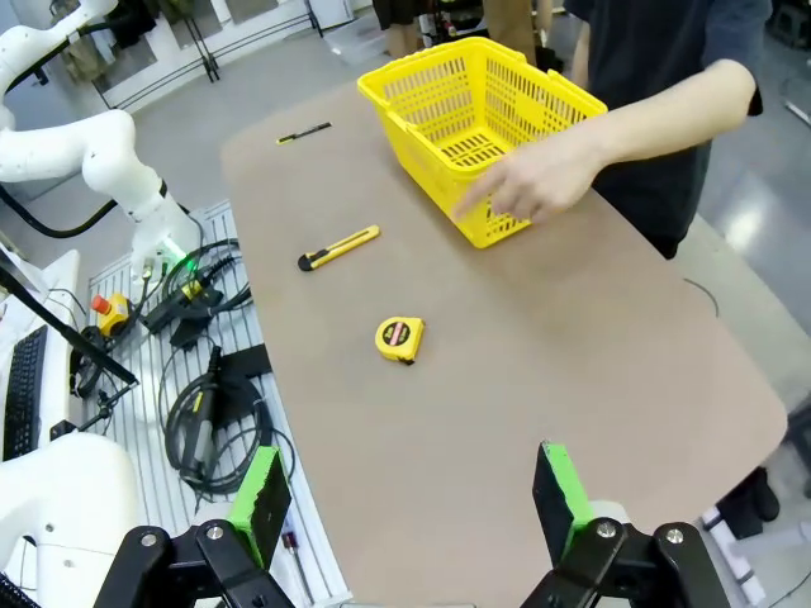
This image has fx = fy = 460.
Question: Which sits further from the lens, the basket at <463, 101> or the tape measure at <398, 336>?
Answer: The basket.

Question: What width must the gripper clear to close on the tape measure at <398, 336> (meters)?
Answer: Roughly 0.058m.

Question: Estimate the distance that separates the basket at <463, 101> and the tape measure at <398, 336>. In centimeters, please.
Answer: Roughly 48.9cm.

